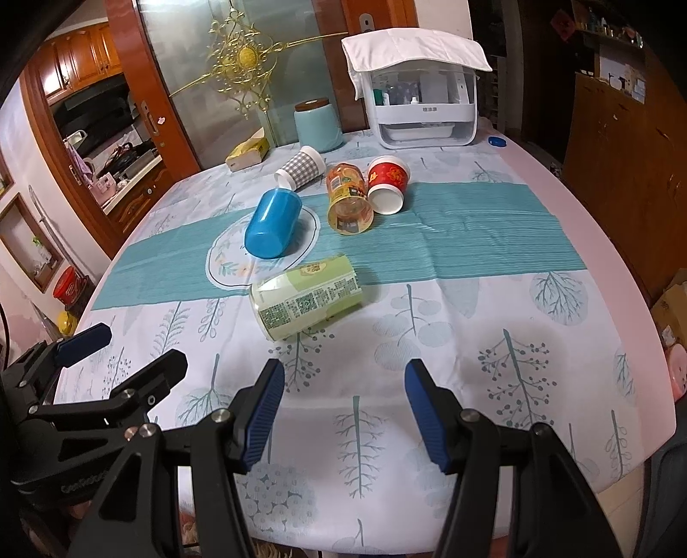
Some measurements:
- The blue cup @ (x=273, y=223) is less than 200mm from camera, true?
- No.
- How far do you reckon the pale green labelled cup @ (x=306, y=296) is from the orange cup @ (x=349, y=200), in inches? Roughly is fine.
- Approximately 6in.
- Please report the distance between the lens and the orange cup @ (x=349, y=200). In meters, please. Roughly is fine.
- About 0.33m.
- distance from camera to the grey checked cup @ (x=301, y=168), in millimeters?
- That's 452mm.
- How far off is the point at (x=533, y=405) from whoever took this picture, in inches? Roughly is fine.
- Roughly 7in from the viewpoint.
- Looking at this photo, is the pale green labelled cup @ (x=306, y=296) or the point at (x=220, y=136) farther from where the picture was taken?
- My answer is the point at (x=220, y=136).
